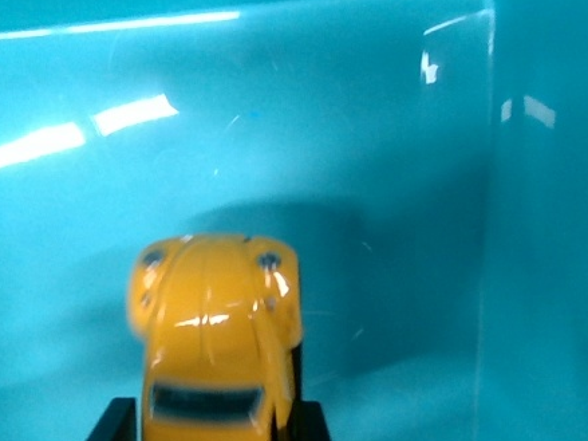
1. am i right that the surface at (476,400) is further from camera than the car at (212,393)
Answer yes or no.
Yes.
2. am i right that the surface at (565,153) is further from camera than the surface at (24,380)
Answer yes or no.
No.
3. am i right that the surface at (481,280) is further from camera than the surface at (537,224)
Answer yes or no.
Yes.
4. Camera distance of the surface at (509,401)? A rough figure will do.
I'd estimate 0.20 metres.
